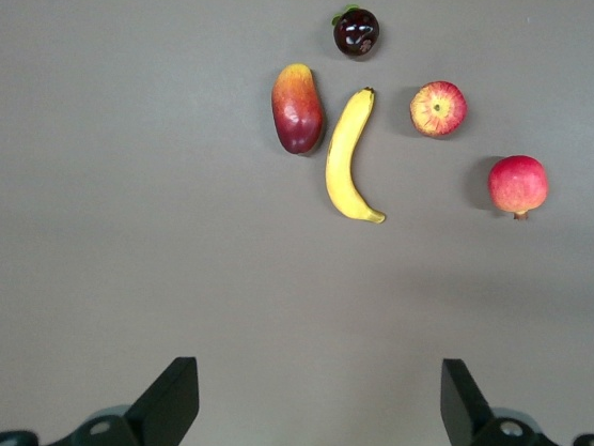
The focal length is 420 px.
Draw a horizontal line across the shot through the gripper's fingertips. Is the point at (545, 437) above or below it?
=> below
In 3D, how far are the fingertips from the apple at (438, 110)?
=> 441 mm
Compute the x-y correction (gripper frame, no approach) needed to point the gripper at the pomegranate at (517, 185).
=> 232 mm right, 79 mm up
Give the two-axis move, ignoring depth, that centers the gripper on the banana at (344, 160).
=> 8 mm right, 113 mm up
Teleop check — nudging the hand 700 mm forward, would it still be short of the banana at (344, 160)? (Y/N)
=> N
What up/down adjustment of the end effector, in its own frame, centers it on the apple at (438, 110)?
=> 174 mm up
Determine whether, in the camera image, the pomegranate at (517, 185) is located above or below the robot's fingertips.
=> above
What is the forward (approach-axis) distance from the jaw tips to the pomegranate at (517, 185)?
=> 377 mm
